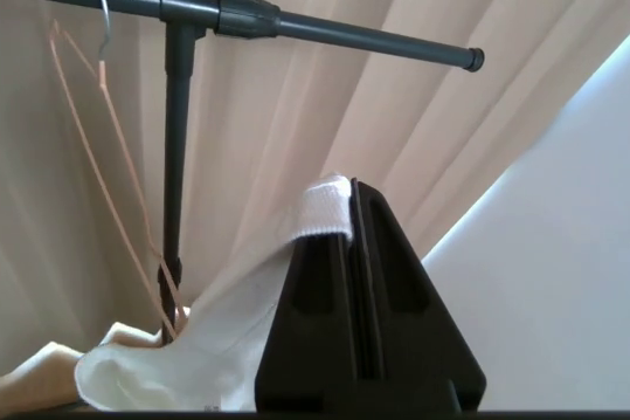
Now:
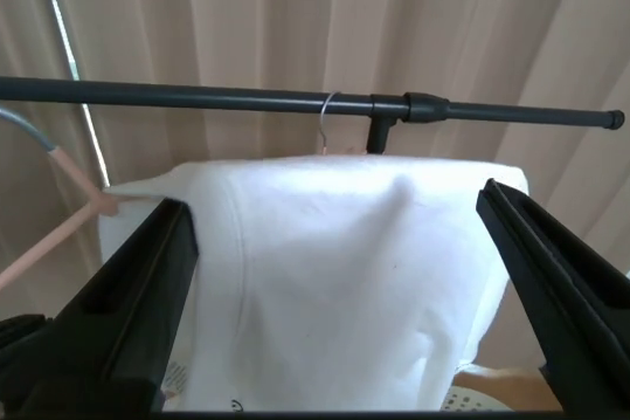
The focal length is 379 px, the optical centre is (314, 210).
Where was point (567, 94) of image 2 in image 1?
[433, 29]
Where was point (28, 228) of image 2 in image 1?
out of view
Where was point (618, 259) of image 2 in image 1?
[459, 199]
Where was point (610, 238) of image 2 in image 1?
[455, 180]
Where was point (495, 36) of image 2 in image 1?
out of view
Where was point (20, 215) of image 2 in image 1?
out of view
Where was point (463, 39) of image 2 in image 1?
out of view
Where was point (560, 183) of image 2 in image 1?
[417, 125]
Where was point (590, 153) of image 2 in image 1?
[447, 98]
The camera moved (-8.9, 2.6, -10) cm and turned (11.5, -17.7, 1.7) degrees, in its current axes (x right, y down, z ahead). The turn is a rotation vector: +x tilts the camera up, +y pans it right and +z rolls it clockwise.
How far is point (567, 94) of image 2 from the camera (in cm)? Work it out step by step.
Same point in image 1: (433, 29)
Lens distortion: small
Without the rotation = (433, 29) rotated by (-11.5, 17.7, -1.7) degrees = (559, 90)
Parallax in x = 559 - 567 = -8 px, too small to triangulate
Depth ≈ 77.8 cm
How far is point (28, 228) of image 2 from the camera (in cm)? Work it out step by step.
Same point in image 1: out of view, so can't triangulate
Depth ≈ 73.8 cm
